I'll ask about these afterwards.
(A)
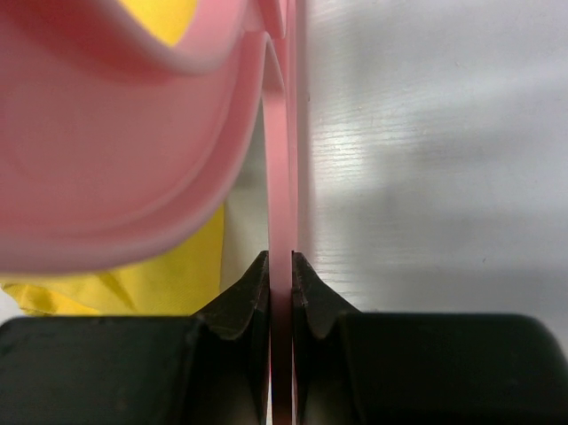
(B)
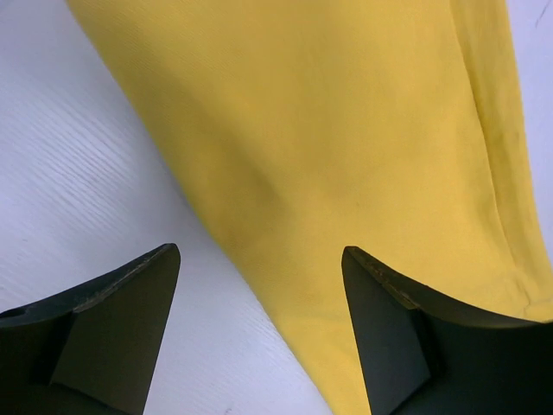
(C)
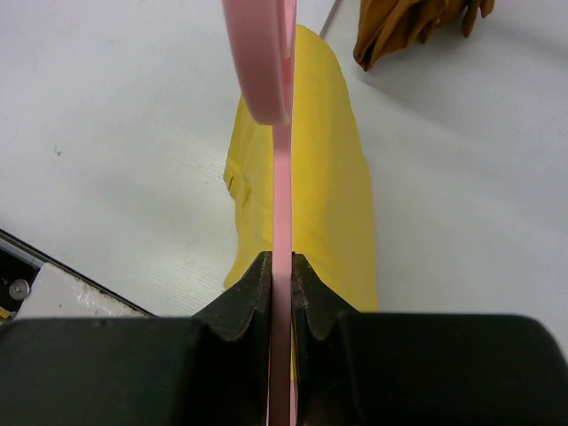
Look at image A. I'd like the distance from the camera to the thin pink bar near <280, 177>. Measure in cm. 10.6 centimeters
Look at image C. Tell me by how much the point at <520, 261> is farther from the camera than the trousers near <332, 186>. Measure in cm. 19.9 centimeters
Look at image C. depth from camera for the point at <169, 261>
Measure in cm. 47.9 centimeters
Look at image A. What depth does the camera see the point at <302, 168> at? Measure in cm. 20.7 centimeters
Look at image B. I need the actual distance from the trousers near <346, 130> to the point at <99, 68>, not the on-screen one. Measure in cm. 14.5 centimeters
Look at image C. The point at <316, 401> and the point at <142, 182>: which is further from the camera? the point at <142, 182>
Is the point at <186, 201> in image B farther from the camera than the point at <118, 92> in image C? no
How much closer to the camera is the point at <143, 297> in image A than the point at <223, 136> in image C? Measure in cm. 26.6 centimeters
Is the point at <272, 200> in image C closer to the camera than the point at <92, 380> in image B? no
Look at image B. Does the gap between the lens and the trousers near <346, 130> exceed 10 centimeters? yes
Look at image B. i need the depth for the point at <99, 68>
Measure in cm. 17.0 centimeters
